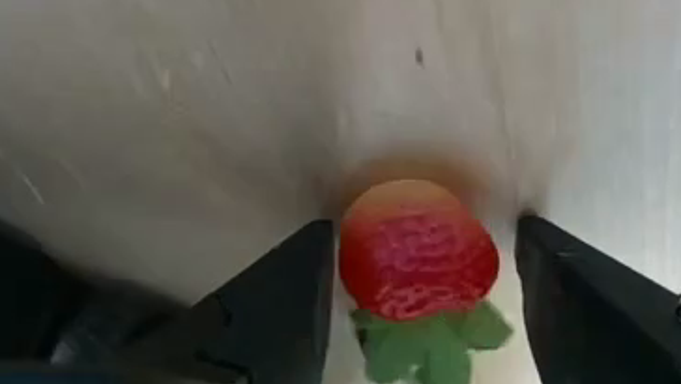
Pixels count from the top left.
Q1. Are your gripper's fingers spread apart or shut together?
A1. Spread apart

Q2. The spot at (98, 44) — depth, in m? Roughly is fine. Return JSON.
A2. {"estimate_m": 0.09}

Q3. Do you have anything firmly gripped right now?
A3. No, a red strawberry-like object is between your fingers, but there is a gap beside it.

Q4. How far into the scene is the strawberry at (416, 250), counting from the camera, in m? Roughly is fine. Return JSON.
A4. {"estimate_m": 0.09}

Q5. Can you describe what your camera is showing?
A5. A red object with green leaves, like a toy strawberry, lies on a pale surface between two dark gripper fingers.

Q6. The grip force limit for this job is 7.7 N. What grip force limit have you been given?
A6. My grip force limit is 7.7 N.

